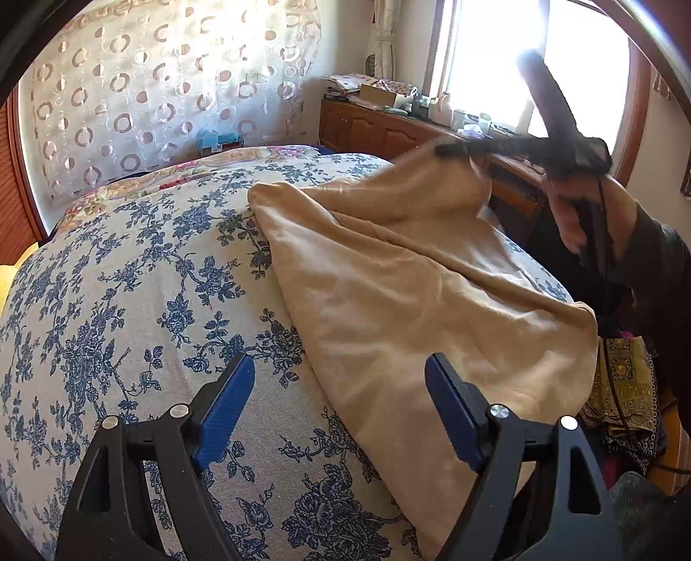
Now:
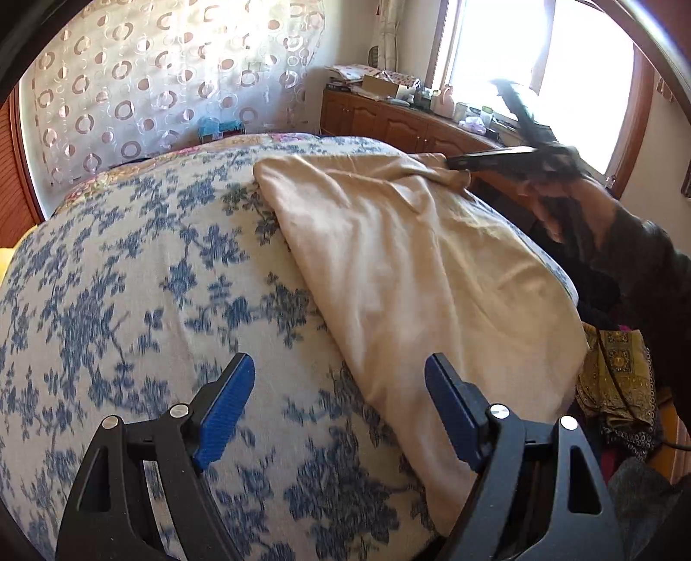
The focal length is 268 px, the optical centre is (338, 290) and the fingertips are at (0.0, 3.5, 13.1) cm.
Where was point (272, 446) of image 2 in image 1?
[271, 482]
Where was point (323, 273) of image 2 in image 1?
[318, 312]
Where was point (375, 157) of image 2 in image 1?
[371, 178]
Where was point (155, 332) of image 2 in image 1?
[155, 370]
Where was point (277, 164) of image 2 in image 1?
[271, 191]
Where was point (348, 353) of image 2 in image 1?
[341, 393]
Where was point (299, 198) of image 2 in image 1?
[291, 229]
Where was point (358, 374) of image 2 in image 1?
[351, 415]
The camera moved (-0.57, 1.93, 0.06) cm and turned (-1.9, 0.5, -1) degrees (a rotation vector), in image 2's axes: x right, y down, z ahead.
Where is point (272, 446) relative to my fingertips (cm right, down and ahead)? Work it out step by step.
Match in image 1: (271, 482)
Lens distortion: too large to triangulate
Depth ≈ 11.4 cm
Right of the camera ≈ -3.3 cm
Down from the camera ≈ 7.8 cm
Offset = (right, down, depth) - fingertips = (-3.3, 7.8, 11.4) - (0.0, 3.5, 13.1) = (-3.3, 4.3, -1.7) cm
Would closing now pinch that exact spot? no
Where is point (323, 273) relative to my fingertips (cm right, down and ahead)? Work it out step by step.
Match in image 1: (318, 312)
Lens distortion: small
Corrected for the turn = (318, 312) rotated by (1.9, -0.5, 1) degrees = (315, 303)
Shift in y = 303 - 273 = 30 px
Pixels from centre = 303 - 290 = 13 px
Depth = (focal length * move down - pixels from centre * move ahead) / shift = (268 * 1.93 - 13 * 0.06) / 30 = (517.24 - 0.78) / 30 = 516.46 / 30 = 17.2 cm
Right of the camera = (x - centre x) * depth / focal length = (323 - 338) * 17.2 / 268 = -1.0 cm
Down from the camera = (y - centre y) * depth / focal length = (273 - 290) * 17.2 / 268 = -1.1 cm
Offset = (right, down, depth) - fingertips = (-1.0, -1.1, 17.2) - (0.0, 3.5, 13.1) = (-1.0, -4.6, 4.1) cm
Would closing now pinch that exact spot? no
